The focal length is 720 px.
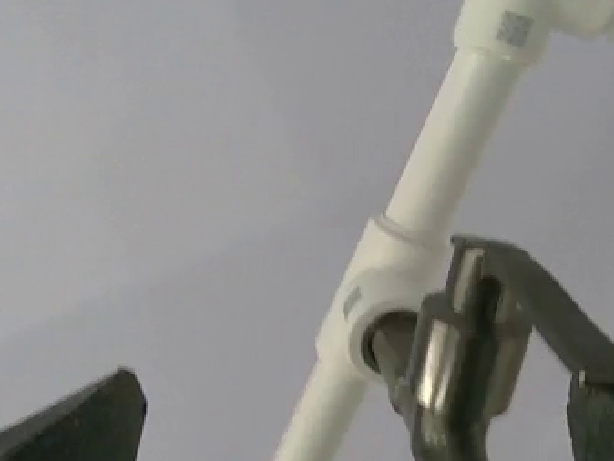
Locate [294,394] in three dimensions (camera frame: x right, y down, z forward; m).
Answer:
(-0.013, 0.180, 0.777)

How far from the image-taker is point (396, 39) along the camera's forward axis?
1.736ft

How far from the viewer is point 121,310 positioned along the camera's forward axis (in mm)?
733

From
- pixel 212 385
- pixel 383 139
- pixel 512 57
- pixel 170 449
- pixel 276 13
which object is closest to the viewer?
pixel 512 57

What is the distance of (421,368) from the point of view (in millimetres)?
181

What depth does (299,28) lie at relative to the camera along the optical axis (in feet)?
1.759

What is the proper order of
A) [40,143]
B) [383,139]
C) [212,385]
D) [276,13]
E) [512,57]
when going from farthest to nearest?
[212,385], [40,143], [383,139], [276,13], [512,57]

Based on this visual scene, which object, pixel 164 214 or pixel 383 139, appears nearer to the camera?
pixel 383 139

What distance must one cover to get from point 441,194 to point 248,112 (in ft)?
1.089

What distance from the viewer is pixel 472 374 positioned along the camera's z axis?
0.171 meters

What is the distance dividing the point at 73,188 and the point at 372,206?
26.2 centimetres

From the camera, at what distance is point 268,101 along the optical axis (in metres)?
0.574

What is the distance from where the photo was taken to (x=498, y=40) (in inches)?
9.80

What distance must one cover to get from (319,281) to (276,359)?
123 mm

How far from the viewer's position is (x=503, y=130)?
0.558 meters

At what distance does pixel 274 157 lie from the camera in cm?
60.4

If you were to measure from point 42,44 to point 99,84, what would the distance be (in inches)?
1.90

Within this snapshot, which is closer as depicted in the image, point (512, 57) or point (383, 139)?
point (512, 57)

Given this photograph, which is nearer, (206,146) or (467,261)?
(467,261)

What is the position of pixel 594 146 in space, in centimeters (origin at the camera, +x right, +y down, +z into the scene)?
(22.7, -6.6, 55.1)

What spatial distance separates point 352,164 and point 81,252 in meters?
0.279

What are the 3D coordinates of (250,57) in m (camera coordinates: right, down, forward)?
(-0.041, -0.129, 0.555)

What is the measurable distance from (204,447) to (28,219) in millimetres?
349
